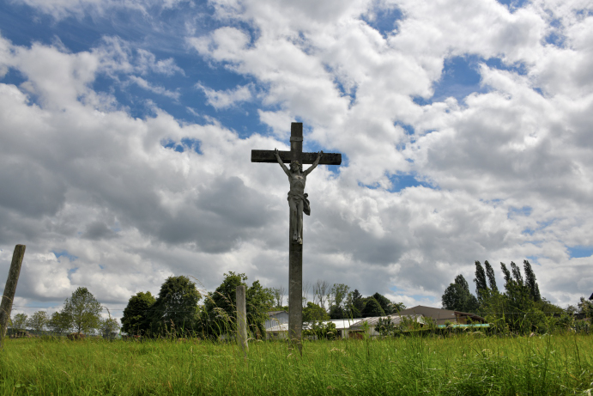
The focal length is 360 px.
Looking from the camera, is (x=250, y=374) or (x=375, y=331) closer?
(x=250, y=374)

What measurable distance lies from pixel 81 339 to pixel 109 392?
4626 millimetres

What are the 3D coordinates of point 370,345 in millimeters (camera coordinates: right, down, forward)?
(1132, 2264, 5523)

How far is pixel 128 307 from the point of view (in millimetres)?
46219

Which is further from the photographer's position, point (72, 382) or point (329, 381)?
point (72, 382)

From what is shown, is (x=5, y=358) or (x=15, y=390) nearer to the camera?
(x=15, y=390)

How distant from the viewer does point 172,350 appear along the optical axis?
6250 millimetres

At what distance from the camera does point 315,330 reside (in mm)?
7102

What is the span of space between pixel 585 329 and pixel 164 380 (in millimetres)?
8947

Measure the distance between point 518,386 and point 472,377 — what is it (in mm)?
400

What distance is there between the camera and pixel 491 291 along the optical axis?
960 inches

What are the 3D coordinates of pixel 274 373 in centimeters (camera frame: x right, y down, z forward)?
(-27, 212, 437)

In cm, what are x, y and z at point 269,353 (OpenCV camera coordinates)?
(-37, 218, 505)

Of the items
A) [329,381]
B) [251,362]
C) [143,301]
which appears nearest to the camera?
[329,381]

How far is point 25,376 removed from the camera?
219 inches

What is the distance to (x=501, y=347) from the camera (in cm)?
520

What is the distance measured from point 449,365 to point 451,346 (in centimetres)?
148

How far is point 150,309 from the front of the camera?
40.3 m

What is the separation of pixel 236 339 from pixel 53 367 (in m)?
2.79

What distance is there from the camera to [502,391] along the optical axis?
3.46m

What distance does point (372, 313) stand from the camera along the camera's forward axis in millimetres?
8438

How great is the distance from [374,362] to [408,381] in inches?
30.1

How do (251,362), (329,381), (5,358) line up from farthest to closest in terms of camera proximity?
(5,358)
(251,362)
(329,381)
